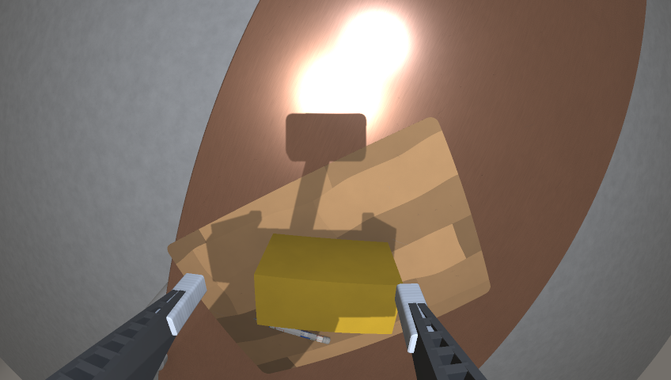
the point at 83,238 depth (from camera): 1097 mm
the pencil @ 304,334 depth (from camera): 361 mm
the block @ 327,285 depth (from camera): 246 mm
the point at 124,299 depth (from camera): 1188 mm
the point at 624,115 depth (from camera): 284 mm
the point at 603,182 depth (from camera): 1019 mm
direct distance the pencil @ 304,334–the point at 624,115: 577 mm
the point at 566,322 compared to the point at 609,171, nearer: the point at 609,171
